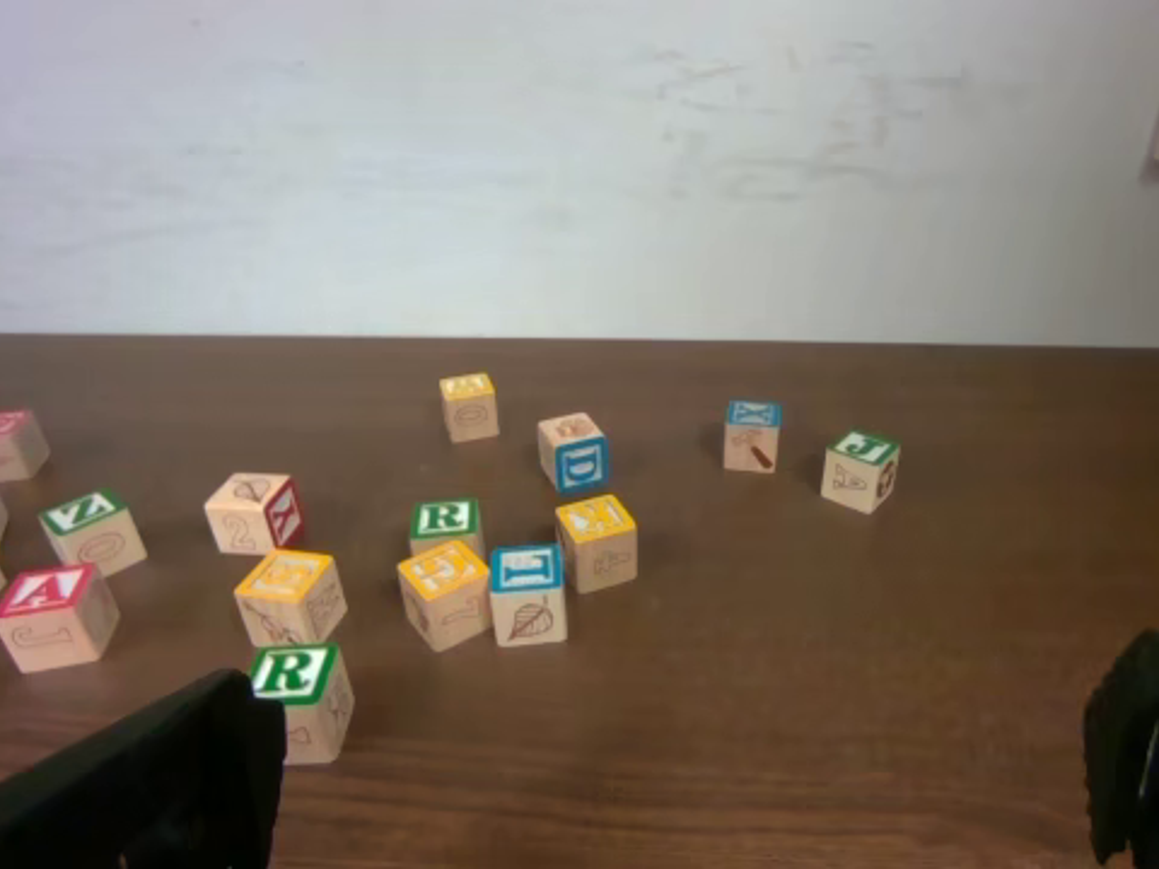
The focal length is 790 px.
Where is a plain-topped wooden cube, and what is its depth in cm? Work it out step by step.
Position in the image: (252, 508)
Edge pixels: (254, 474), (254, 553)
Size in the image = 553 - 474 = 79 px
Actual size ≈ 4.0 cm
Distance = focal length × actual size / size in the image = 790 × 4.0 / 79 = 40.0 cm
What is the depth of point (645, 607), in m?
0.359
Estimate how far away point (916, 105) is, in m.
0.533
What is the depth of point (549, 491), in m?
0.440
